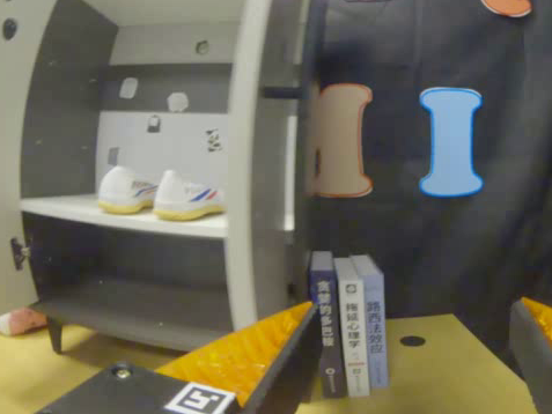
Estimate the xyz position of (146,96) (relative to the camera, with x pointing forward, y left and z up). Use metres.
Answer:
(0.701, 0.318, 0.254)

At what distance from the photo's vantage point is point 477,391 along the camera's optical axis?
1.335 ft

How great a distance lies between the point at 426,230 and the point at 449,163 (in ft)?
0.631

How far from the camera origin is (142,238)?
725 mm

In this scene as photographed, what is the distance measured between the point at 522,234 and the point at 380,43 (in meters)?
0.657

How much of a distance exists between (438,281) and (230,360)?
81.3 cm

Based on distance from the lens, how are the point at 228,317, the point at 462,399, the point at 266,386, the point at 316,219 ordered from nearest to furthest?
1. the point at 266,386
2. the point at 462,399
3. the point at 228,317
4. the point at 316,219

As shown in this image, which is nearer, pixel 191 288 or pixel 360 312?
pixel 360 312

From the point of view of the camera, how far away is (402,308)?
83.5 cm

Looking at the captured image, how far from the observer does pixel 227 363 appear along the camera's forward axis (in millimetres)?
107

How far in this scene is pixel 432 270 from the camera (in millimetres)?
793

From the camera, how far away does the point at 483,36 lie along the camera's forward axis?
0.655 meters

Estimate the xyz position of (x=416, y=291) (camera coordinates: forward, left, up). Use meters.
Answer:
(0.816, -0.337, -0.252)

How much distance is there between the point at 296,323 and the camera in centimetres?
13.7

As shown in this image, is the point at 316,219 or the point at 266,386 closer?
the point at 266,386

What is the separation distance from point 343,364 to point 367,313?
0.342 ft

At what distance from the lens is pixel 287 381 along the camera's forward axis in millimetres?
106

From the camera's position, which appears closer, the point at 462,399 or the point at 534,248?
the point at 462,399

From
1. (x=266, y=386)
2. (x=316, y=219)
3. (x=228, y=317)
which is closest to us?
(x=266, y=386)

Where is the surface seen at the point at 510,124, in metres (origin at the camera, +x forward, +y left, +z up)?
(0.676, -0.548, 0.224)

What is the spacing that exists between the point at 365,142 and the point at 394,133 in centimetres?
7.3

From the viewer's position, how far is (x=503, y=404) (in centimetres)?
35.3

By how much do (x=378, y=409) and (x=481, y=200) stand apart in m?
0.599
